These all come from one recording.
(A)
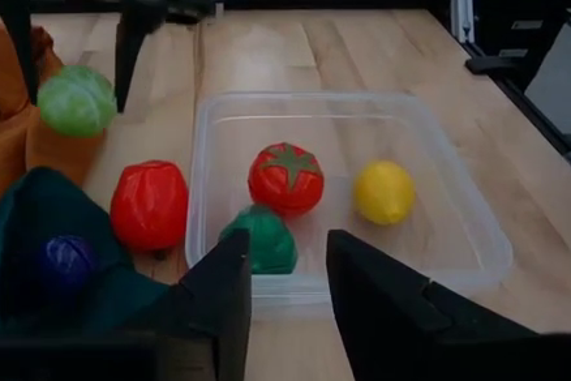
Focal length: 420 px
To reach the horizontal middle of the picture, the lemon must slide left.
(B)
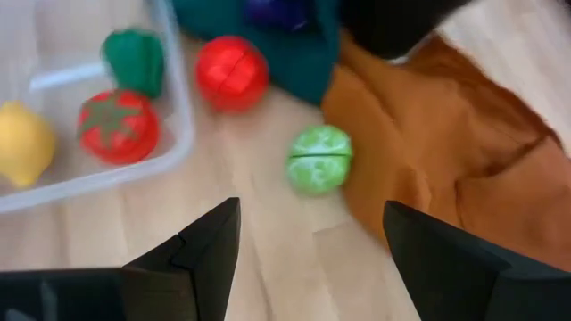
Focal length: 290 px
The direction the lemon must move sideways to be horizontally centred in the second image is right.
